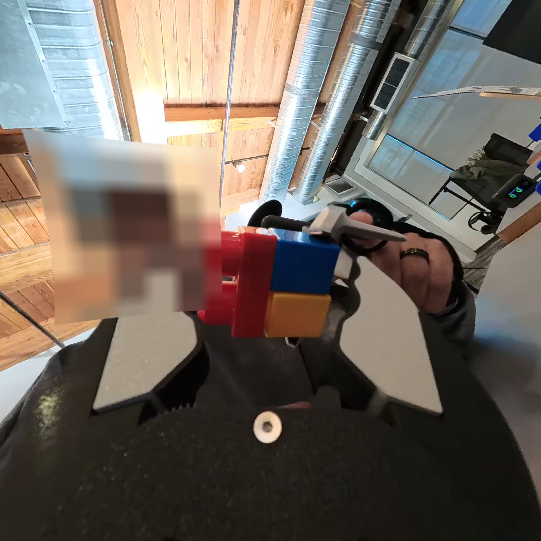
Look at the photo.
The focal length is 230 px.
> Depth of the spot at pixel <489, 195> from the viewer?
about 2012 mm
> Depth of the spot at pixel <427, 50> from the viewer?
about 3579 mm
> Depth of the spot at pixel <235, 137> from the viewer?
about 3092 mm
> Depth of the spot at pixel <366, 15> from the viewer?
about 2428 mm
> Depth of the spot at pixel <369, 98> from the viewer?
about 4107 mm
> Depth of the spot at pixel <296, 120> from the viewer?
about 2757 mm
